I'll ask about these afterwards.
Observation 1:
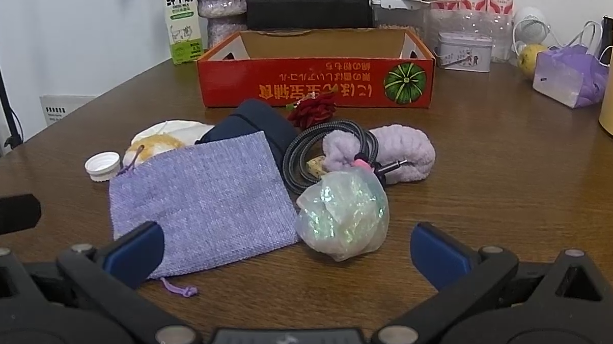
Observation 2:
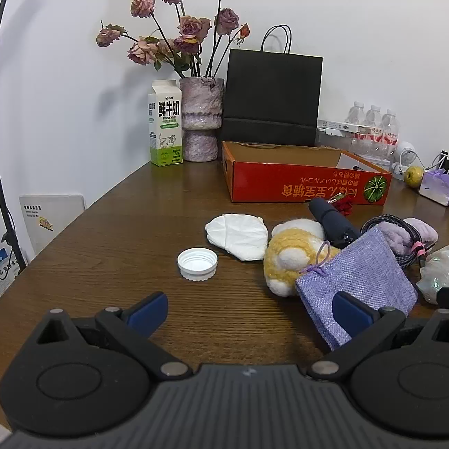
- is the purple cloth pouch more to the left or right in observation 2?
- right
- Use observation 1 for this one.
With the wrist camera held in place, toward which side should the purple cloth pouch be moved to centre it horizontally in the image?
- left
